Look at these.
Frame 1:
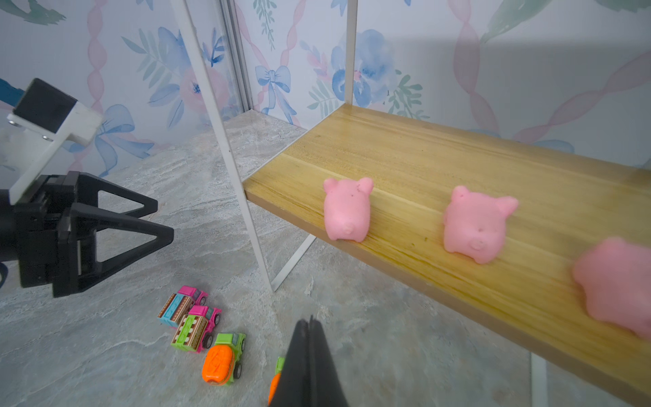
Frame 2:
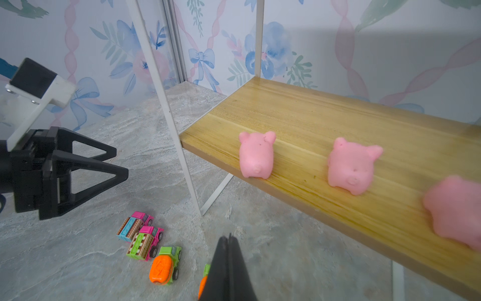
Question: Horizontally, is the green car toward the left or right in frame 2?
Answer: left

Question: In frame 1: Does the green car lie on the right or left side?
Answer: left

